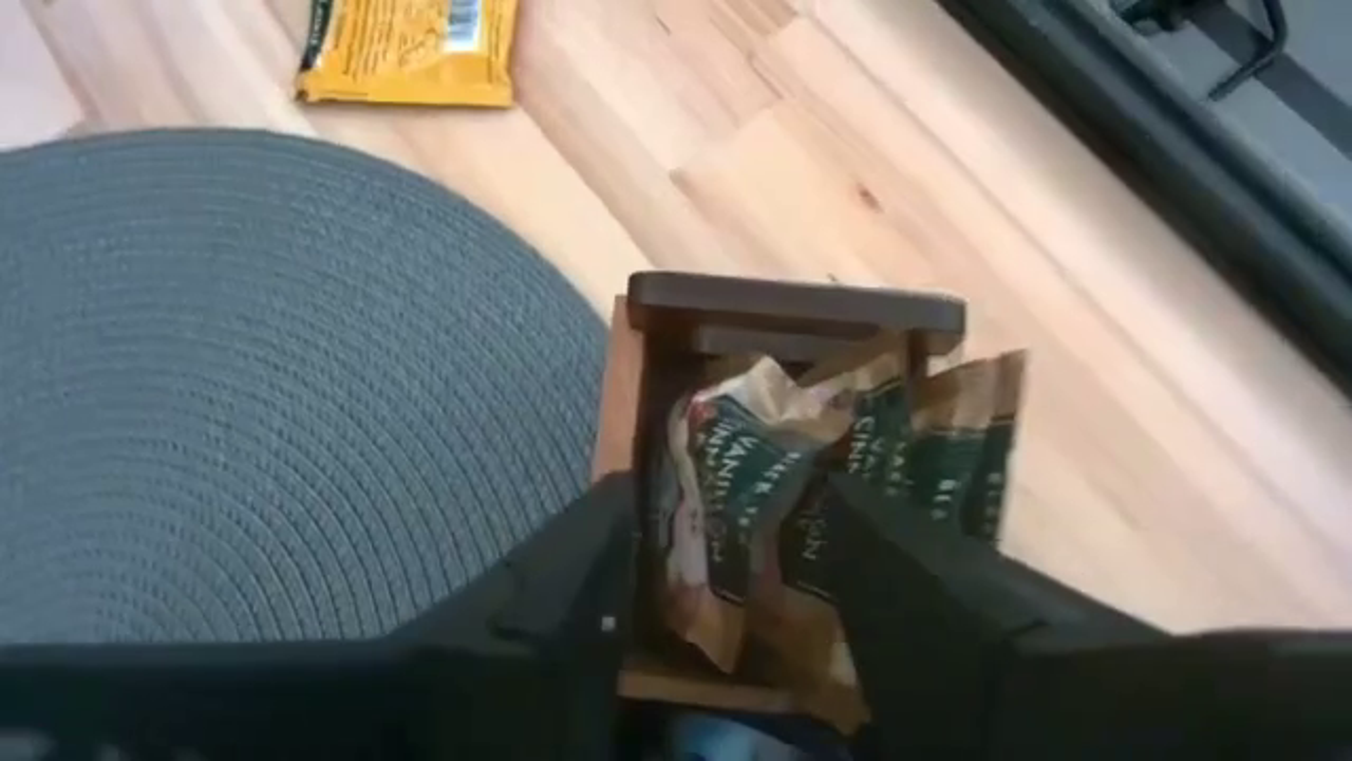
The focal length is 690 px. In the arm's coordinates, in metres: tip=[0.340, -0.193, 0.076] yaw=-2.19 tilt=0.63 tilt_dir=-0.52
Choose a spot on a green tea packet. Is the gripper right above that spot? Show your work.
Green tea packet: at (725, 504)
Going straight down, the gripper lands at: (734, 511)
Error right in the image ~ -0.001 m
Error up in the image ~ 0.002 m
Image right, in the arm's axes = (cos(yaw), sin(yaw)) = (cos(-2.19), sin(-2.19)) = (-0.580, -0.814)
Image up, in the arm's axes = (-sin(yaw), cos(yaw)) = (0.814, -0.580)
Move = error right * image right + error up * image up = -0.001 * (-0.580, -0.814) + 0.002 * (0.814, -0.580) = (0.002, 0.000) m
Target = tip + move = (0.340, -0.193) + (0.002, 0.000) = (0.342, -0.193) m
Distance to move = sqrt(0.002**2 + 0.000**2) = 0.002 m
Lined up (within 0.02 m)? 0.002 < 0.02, so yes
